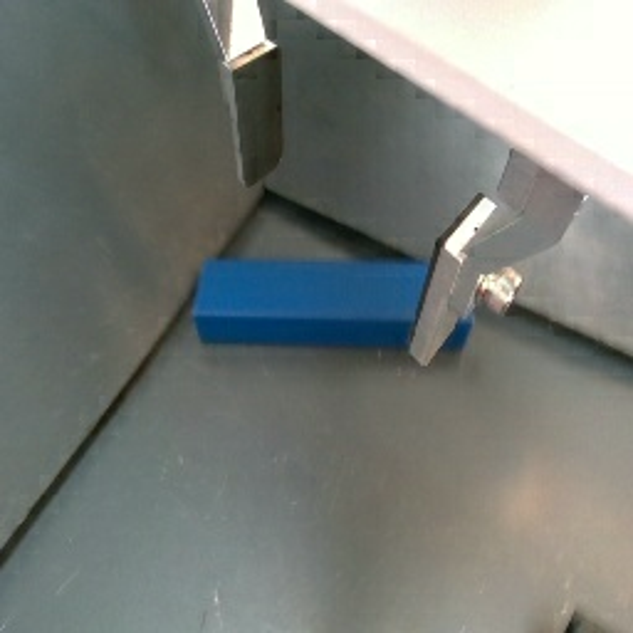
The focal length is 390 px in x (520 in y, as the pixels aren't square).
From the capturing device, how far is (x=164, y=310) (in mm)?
220

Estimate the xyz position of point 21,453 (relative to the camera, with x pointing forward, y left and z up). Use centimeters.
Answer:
(17.2, 13.0, -4.5)

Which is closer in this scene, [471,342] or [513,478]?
[513,478]

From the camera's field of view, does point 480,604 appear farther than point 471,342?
No

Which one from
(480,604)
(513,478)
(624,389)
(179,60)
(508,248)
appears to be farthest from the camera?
(179,60)

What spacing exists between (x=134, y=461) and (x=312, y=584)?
98mm

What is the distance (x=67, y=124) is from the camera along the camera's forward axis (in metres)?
0.193

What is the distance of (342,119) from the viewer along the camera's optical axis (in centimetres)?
25.0

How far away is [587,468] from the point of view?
18.5 centimetres

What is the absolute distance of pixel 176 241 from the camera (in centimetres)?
22.8

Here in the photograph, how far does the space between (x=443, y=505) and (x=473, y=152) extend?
149mm

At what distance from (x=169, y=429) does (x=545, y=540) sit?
182mm

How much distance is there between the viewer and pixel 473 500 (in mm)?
179

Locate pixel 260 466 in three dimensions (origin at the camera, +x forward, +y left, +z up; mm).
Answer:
(189, 24, -54)

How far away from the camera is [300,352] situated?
0.219m

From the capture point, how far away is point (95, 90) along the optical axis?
0.203 meters

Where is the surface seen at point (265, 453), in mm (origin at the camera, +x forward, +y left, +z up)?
(192, 21, -50)

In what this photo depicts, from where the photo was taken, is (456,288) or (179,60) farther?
(179,60)

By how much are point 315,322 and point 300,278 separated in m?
0.023

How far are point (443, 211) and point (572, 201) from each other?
0.148 metres

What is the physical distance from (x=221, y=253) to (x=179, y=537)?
0.443 feet

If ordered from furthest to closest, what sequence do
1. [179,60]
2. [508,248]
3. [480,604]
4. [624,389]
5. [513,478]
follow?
1. [179,60]
2. [624,389]
3. [513,478]
4. [480,604]
5. [508,248]

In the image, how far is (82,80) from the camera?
0.199 m
